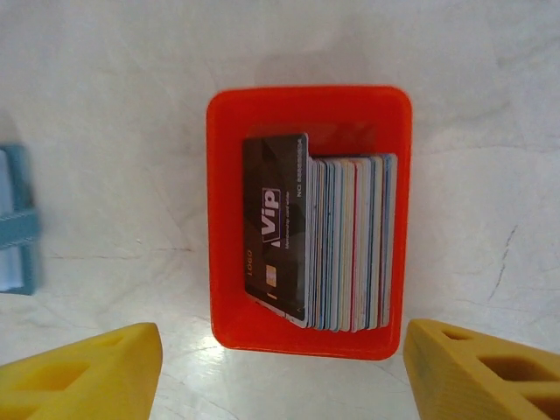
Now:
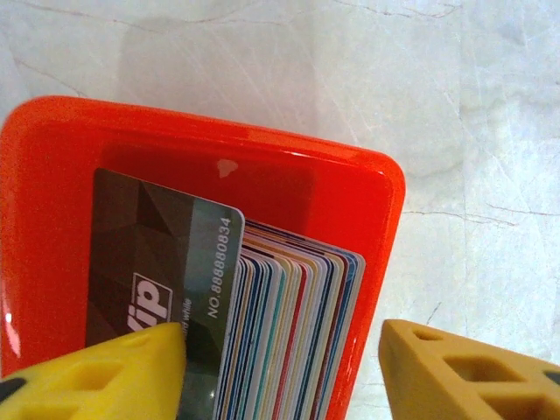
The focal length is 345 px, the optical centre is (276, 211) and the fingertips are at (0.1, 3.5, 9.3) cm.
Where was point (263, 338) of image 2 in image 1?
[336, 209]
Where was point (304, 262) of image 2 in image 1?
[355, 161]
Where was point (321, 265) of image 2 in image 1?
[367, 161]
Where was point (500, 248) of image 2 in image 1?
out of view
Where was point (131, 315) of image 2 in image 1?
[263, 214]
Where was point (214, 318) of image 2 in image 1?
[300, 197]
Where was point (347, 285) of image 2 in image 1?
[387, 173]
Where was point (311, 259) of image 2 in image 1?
[361, 159]
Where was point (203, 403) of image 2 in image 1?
[300, 252]
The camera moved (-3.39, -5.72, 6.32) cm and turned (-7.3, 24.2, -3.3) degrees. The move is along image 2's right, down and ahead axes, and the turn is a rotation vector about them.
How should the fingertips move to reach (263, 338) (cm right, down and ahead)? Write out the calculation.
Same point in image 1: (336, 209)
Lens distortion: small
Without the rotation = (336, 209) rotated by (7.3, -24.2, 3.3) degrees = (189, 163)
Disparity in y = 163 - 338 = -175 px
Pixels from centre = 163 - 211 = -48 px
Depth = (focal length * move down - pixels from centre * move ahead) / disparity = (345 * (-5.72) - (-48) * 6.32) / (-175) = (-1973.4 - (-303.36)) / (-175) = -1670.04 / (-175) = 9.5 cm
Right of the camera = (x - centre x) * depth / focal length = (263 - 276) * 9.5 / 345 = -0.4 cm
Down from the camera = (y - centre y) * depth / focal length = (338 - 211) * 9.5 / 345 = 3.5 cm
From the fingertips = (right, down, depth) - fingertips = (-0.4, 3.5, 9.5) - (0.1, 3.5, 9.3) = (-0.5, 0.0, 0.2) cm
Would the fingertips close on that exact spot? yes
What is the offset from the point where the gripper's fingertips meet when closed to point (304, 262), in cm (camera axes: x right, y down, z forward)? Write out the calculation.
Same point in image 1: (355, 161)
Lens distortion: small
Without the rotation = (355, 161) rotated by (7.3, -24.2, 3.3) degrees = (211, 115)
Disparity in y = 115 - 262 = -147 px
Pixels from centre = 115 - 211 = -96 px
Depth = (focal length * move down - pixels from centre * move ahead) / disparity = (345 * (-5.72) - (-96) * 6.32) / (-147) = (-1973.4 - (-606.72)) / (-147) = -1366.68 / (-147) = 9.3 cm
Right of the camera = (x - centre x) * depth / focal length = (304 - 276) * 9.3 / 345 = 0.8 cm
Down from the camera = (y - centre y) * depth / focal length = (262 - 211) * 9.3 / 345 = 1.4 cm
From the fingertips = (right, down, depth) - fingertips = (0.8, 1.4, 9.3) - (0.1, 3.5, 9.3) = (0.7, -2.1, 0.0) cm
Would the fingertips close on that exact spot? no
